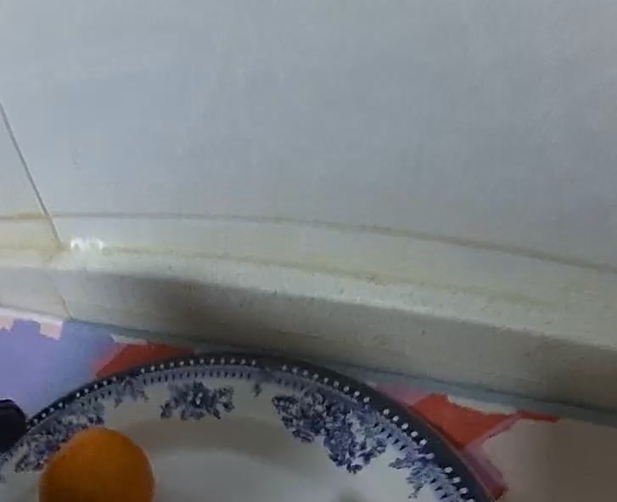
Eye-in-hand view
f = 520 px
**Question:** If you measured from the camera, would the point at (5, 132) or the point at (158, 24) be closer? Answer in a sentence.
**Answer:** In this photo, of the point at (5, 132) and the point at (158, 24), the one closer to the camera is the point at (158, 24).

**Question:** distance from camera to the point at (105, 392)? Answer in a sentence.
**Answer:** From the viewpoint of this photo, the point at (105, 392) is 19.6 cm away.

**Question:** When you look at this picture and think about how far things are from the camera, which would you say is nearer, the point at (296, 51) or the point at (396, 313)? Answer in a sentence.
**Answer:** Of the point at (296, 51) and the point at (396, 313), the shallower in depth is the point at (296, 51).

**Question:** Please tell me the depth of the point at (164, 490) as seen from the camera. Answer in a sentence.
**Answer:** The point at (164, 490) appears at a camera distance of 16.5 cm.

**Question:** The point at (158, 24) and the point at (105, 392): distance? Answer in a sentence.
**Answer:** The direct distance between the point at (158, 24) and the point at (105, 392) works out to 14.1 cm.

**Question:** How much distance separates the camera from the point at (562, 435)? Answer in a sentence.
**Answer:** From the look of it, the point at (562, 435) is 15.6 cm from the camera.

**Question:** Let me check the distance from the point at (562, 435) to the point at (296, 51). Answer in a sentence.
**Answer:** As the crow flies, the point at (562, 435) to the point at (296, 51) is 14.9 cm.

